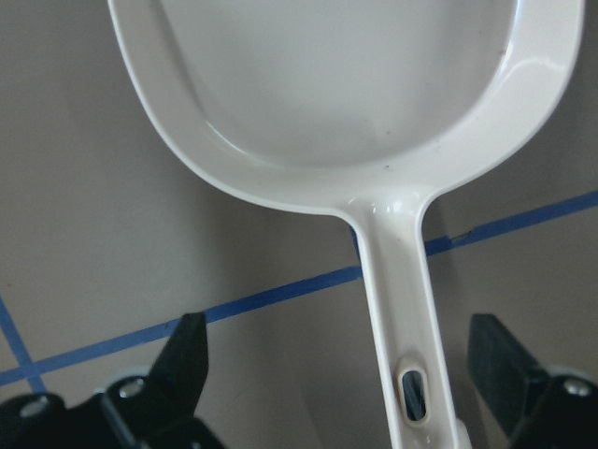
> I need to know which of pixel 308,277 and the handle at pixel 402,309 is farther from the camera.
pixel 308,277
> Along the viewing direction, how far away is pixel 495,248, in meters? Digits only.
0.279
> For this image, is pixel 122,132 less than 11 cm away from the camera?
No.
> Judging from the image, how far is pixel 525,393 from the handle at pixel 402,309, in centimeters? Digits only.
11.9
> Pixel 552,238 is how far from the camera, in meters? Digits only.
0.279
